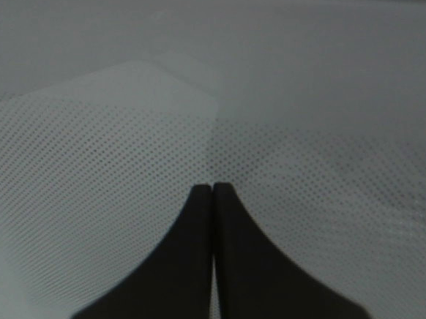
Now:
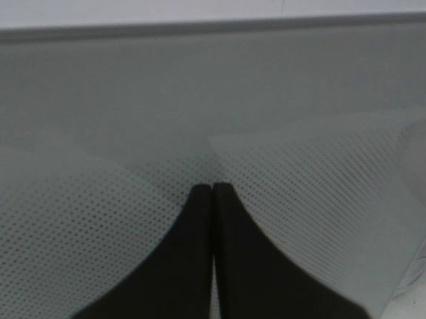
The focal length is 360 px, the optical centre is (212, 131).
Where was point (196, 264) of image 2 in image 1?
on the gripper
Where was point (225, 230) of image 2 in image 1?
on the gripper
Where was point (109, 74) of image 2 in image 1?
out of view
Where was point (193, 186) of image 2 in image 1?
moved
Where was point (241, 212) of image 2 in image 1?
on the gripper
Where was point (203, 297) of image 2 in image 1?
on the gripper
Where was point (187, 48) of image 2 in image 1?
out of view
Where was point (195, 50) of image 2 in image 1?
out of view
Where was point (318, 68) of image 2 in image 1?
out of view
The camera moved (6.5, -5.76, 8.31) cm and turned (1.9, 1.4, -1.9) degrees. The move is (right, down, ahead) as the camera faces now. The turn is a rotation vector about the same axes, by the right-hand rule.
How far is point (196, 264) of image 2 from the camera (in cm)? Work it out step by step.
Same point in image 1: it moves with the camera, so can't triangulate
Estimated depth ~ 7.5 cm
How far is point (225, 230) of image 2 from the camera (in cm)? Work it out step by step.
Same point in image 1: it moves with the camera, so can't triangulate
Estimated depth ~ 8.8 cm
